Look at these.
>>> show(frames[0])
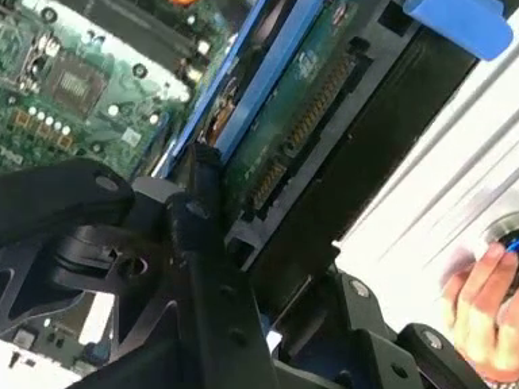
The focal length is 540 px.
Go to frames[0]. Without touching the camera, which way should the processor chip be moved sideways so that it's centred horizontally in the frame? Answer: Right.
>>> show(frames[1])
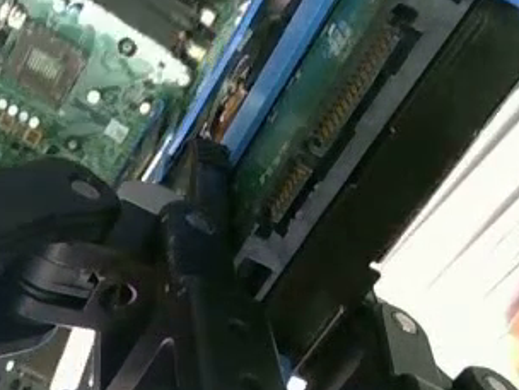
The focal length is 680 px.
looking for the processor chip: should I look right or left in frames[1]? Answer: Left.
